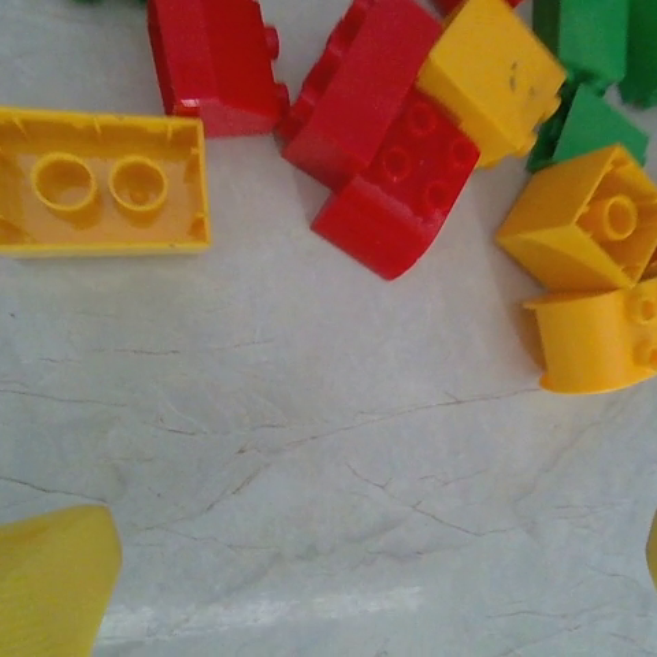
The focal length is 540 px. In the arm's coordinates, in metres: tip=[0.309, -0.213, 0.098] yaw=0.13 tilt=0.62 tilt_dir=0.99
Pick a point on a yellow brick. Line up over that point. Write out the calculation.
Yellow brick: pixel (487, 67)
Spot straight below the gripper: (270, 446)
Error right in the picture ≈ 0.055 m
Error up in the picture ≈ 0.112 m
Picture right, in the arm's axes = (cos(yaw), sin(yaw)) = (cos(0.13), sin(0.13)) = (0.992, 0.130)
Picture up, in the arm's axes = (-sin(yaw), cos(yaw)) = (-0.130, 0.992)
Move = error right · picture right + error up · picture up = 0.055 · (0.992, 0.130) + 0.112 · (-0.130, 0.992) = (0.040, 0.118) m
Goal = tip + move = (0.309, -0.213) + (0.040, 0.118) = (0.349, -0.095) m
Distance to move = √(0.040² + 0.118²) = 0.125 m
Lined up before moving (within 0.02 m)? 0.125 ≥ 0.02, so no
